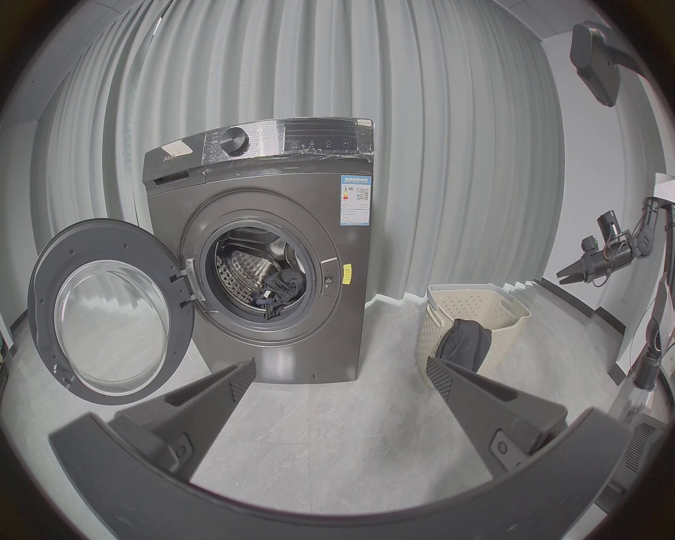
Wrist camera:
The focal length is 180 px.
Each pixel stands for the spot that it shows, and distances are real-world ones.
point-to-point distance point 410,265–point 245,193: 42 inches
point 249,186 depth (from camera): 14 inches
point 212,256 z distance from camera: 18 inches
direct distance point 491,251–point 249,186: 63 inches
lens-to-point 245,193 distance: 15 inches
